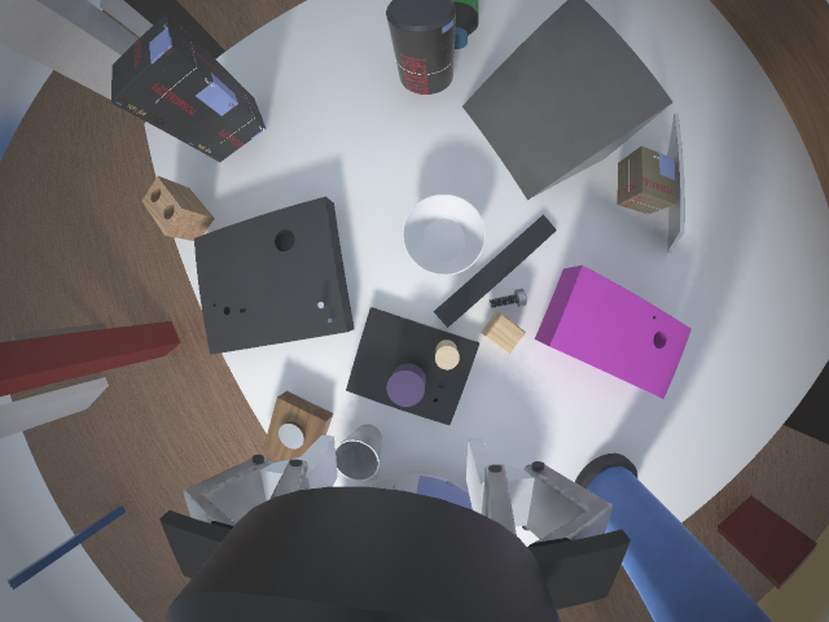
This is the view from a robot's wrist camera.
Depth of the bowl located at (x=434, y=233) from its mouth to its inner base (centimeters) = 3
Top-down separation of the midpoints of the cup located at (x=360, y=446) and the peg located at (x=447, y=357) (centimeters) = 14
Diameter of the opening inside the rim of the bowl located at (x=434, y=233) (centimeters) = 8
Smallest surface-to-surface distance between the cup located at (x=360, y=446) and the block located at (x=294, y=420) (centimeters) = 3
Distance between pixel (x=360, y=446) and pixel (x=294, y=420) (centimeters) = 8
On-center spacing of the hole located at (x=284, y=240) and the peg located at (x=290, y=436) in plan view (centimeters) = 22
